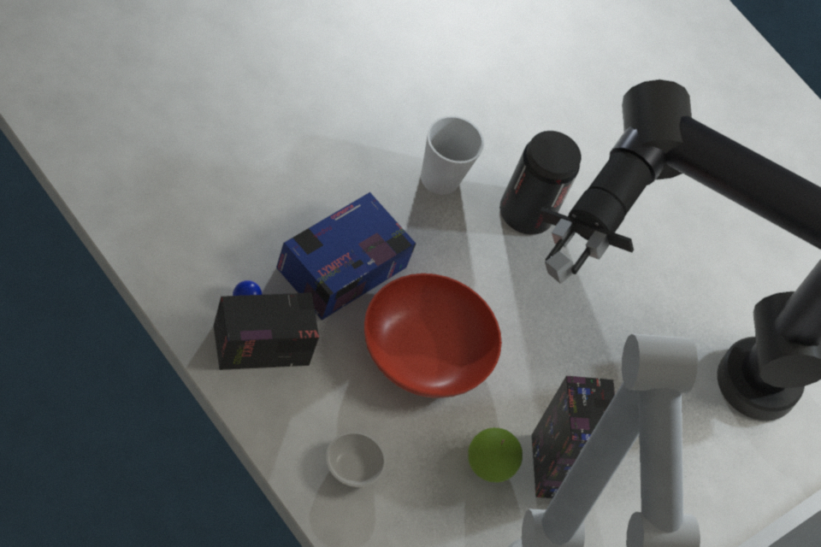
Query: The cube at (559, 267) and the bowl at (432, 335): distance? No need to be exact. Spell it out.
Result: Twenty-seven centimetres
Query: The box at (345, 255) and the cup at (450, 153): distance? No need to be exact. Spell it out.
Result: Twenty-seven centimetres
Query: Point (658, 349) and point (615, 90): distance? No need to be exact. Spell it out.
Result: One hundred centimetres
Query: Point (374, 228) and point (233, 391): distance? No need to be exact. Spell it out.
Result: Thirty centimetres
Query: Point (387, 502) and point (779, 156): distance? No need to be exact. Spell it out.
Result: Eighty-eight centimetres
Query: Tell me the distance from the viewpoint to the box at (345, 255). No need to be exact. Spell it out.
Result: Two hundred fifty-seven centimetres
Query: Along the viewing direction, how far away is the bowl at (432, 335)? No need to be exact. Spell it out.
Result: Two hundred sixty centimetres
